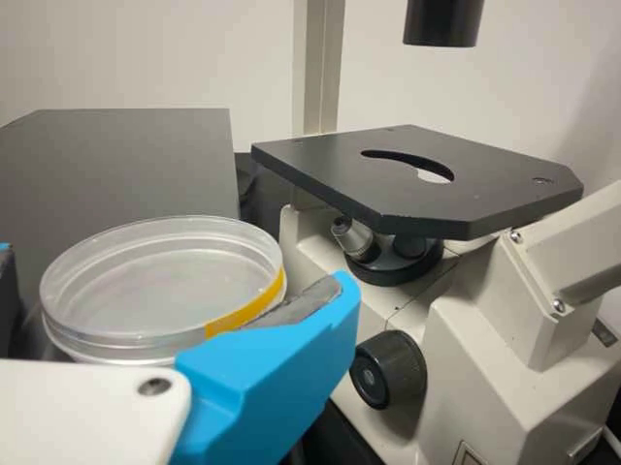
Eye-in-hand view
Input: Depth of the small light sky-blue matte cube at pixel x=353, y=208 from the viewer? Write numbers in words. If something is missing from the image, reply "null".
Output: null
Input: Who's closer to the camera, the black stage at pixel x=417, y=178 or the surface at x=539, y=99? If something is missing from the image, reply "null".
Output: the black stage at pixel x=417, y=178
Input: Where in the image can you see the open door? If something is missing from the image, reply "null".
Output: null
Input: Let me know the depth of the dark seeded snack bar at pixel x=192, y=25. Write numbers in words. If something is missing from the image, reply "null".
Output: null
